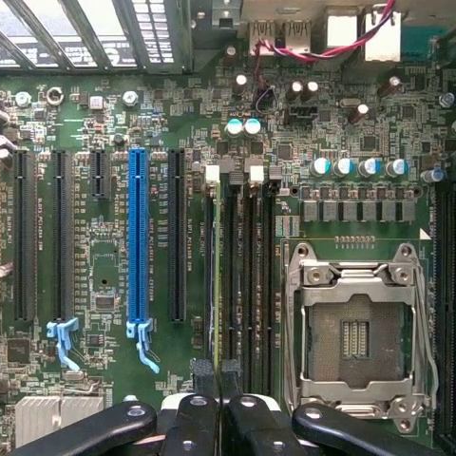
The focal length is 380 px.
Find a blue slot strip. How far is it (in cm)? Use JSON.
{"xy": [139, 237], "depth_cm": 19.7}
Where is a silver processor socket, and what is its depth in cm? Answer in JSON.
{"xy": [359, 328], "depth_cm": 20.1}
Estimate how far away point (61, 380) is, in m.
0.20
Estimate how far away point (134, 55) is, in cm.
18.3
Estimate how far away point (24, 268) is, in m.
0.20
